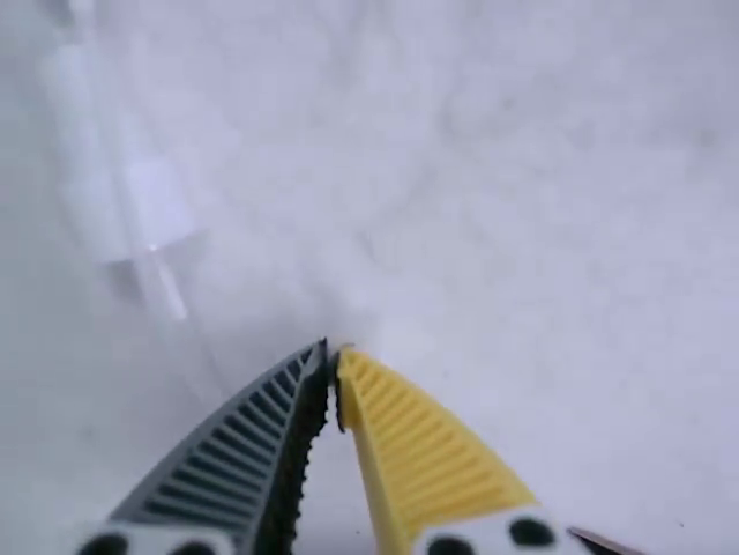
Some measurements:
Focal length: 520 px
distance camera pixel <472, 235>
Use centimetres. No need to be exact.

I'd say 12 centimetres.

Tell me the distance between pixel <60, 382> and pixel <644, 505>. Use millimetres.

Around 164 millimetres.

